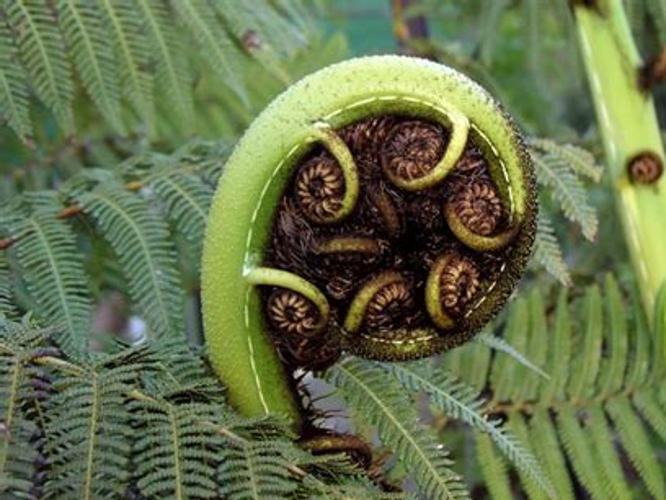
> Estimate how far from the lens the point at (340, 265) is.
About 47.1 centimeters.
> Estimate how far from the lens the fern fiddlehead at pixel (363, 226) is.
About 47.2 centimeters.
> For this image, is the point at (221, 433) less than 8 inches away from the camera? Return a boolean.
False
